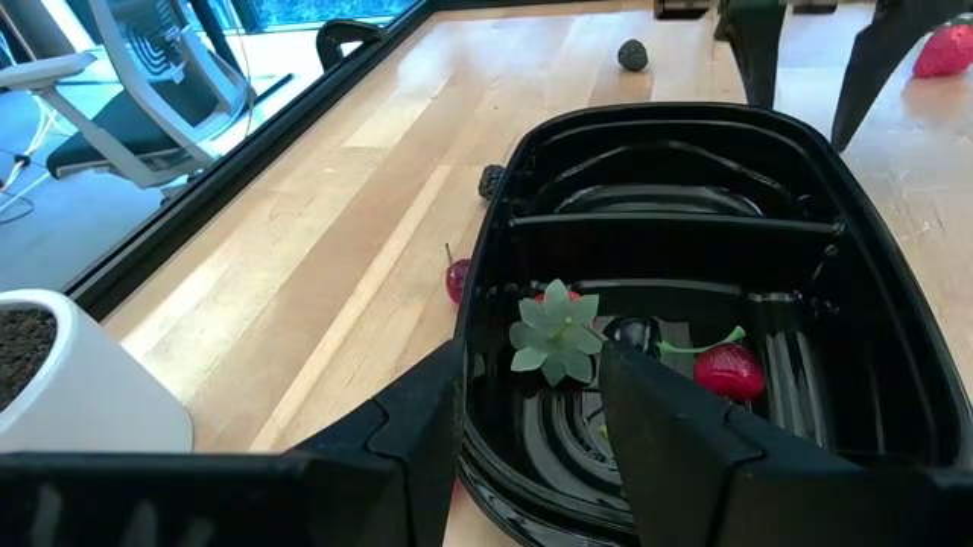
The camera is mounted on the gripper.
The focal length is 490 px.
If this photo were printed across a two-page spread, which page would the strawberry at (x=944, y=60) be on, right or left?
right
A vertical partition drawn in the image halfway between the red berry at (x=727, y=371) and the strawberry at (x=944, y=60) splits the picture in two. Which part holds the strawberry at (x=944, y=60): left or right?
right
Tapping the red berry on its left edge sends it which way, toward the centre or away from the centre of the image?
away from the centre
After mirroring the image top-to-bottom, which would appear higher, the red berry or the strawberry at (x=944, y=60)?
the red berry
